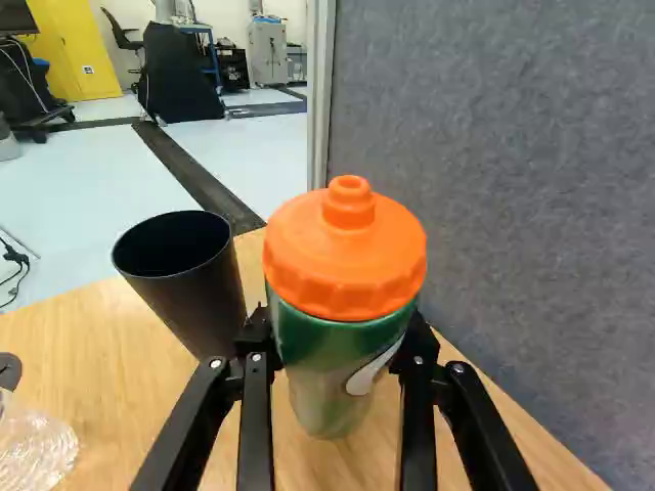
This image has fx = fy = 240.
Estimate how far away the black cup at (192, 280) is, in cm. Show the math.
Real size ≈ 8.7 cm
Opposite edges: (156, 313), (233, 245)
Size in pixels = sqrt((233 - 156)^2 + (313 - 245)^2) = 103 px
Distance = focal length * real size / size in pixels = 240 * 8.7 / 103 = 20.3 cm
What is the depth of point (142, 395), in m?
0.265
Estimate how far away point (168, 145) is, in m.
2.635
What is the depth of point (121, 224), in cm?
159.6
